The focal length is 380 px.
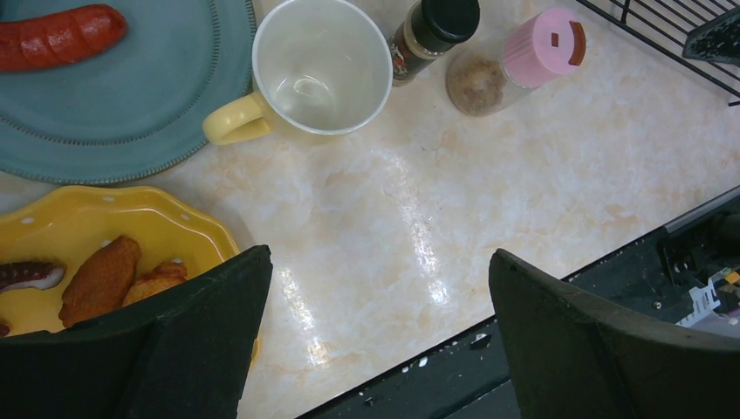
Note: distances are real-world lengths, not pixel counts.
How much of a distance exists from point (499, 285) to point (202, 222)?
0.221 metres

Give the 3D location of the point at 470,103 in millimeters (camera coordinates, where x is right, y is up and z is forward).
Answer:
(85, 95, 338)

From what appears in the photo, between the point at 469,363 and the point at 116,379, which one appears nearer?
the point at 116,379

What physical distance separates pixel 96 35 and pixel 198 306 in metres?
0.245

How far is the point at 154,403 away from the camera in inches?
2.97

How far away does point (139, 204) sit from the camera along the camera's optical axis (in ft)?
0.871

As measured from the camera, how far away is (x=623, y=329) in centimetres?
7.1

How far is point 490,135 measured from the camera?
1.207 feet

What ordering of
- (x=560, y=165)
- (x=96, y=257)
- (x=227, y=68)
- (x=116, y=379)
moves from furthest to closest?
(x=560, y=165), (x=227, y=68), (x=96, y=257), (x=116, y=379)

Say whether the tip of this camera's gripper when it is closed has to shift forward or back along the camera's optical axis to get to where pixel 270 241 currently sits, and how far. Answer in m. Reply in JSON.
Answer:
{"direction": "forward", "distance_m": 0.158}

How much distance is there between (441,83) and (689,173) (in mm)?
347

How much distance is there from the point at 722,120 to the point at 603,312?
1.849 feet

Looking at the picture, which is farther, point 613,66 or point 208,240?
point 613,66

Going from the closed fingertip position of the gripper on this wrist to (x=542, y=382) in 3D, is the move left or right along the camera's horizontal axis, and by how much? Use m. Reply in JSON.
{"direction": "right", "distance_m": 0.044}

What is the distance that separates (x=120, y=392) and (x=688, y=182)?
0.580 m

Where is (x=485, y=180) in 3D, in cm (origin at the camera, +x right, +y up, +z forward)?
(10.7, 2.9, 36.7)

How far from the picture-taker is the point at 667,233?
444 mm

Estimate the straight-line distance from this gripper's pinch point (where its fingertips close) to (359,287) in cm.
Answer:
18.9

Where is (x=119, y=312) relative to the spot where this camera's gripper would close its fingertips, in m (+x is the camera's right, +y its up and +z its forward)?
(-0.059, -0.004, -0.064)

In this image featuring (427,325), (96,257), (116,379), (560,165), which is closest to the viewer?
(116,379)

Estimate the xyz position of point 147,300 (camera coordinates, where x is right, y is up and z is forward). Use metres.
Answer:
(-0.057, -0.023, 0.093)

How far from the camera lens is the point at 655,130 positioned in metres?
0.436

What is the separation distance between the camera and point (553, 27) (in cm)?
25.7

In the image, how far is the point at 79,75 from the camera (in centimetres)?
25.6

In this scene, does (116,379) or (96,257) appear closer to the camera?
(116,379)

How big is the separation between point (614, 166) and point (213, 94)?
1.357ft

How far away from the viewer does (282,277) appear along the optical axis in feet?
1.017
